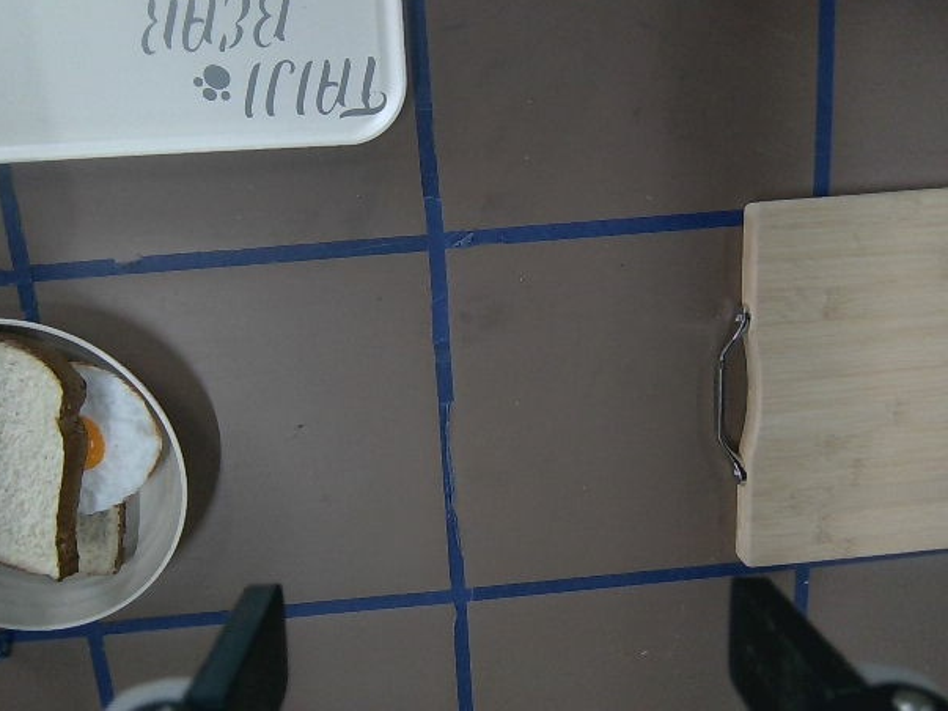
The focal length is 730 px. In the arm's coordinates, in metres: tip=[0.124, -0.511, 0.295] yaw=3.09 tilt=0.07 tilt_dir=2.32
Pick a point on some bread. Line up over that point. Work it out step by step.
Bread: at (13, 395)
Going straight down, the gripper lands at: (443, 351)
Error right in the picture ≈ -0.243 m
Error up in the picture ≈ -0.012 m
Picture right, in the arm's axes = (cos(yaw), sin(yaw)) = (cos(3.09), sin(3.09)) = (-0.999, 0.052)
Picture up, in the arm's axes = (-sin(yaw), cos(yaw)) = (-0.052, -0.999)
Move = error right × picture right + error up × picture up = -0.243 × (-0.999, 0.052) + (-0.012) × (-0.052, -0.999) = (0.243, -0.001) m
New position = tip + move = (0.124, -0.511) + (0.243, -0.001) = (0.367, -0.512) m
Distance to move = √(0.243² + (-0.001)²) = 0.243 m
Lined up to begin with (within 0.02 m)? 0.243 ≥ 0.02, so no
